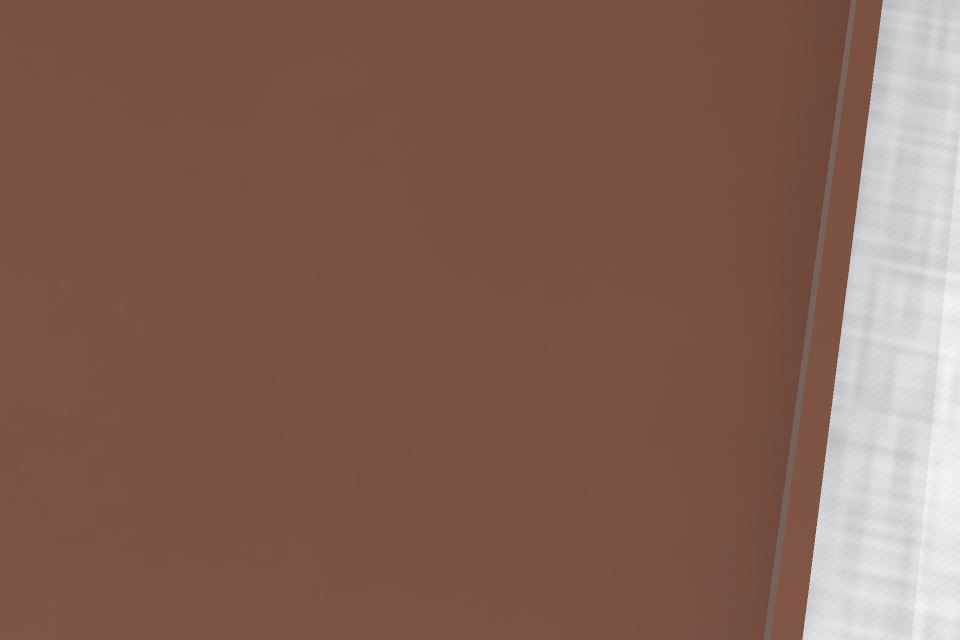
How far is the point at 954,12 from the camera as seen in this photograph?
0.58 metres

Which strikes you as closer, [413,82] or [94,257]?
[94,257]

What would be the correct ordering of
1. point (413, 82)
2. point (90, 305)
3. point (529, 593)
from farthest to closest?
1. point (413, 82)
2. point (90, 305)
3. point (529, 593)

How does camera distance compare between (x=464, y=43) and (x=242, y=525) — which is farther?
(x=464, y=43)

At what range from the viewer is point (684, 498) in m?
0.49

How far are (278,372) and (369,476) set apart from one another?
0.114 ft

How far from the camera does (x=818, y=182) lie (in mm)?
545

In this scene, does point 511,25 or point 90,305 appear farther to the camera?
point 511,25

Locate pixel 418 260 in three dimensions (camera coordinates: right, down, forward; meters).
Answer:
(-0.015, -0.014, 0.525)

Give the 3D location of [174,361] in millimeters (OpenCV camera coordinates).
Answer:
(-71, 10, 506)

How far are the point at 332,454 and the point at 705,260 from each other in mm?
105

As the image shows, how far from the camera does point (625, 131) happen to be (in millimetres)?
551

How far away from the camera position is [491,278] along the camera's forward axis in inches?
20.60

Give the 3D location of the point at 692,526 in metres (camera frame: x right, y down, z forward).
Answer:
(0.048, 0.046, 0.488)

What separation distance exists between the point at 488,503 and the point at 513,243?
0.07 metres

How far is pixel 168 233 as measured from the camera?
0.53 metres

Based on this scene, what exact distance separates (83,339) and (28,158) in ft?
0.18

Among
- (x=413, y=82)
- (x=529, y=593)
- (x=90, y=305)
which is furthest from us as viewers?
(x=413, y=82)

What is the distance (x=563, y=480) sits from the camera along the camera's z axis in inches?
19.41

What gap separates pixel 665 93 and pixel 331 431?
0.432 feet

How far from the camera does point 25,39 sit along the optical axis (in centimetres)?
55.8

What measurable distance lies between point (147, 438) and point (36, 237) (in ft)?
0.21

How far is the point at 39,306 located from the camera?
0.51 m
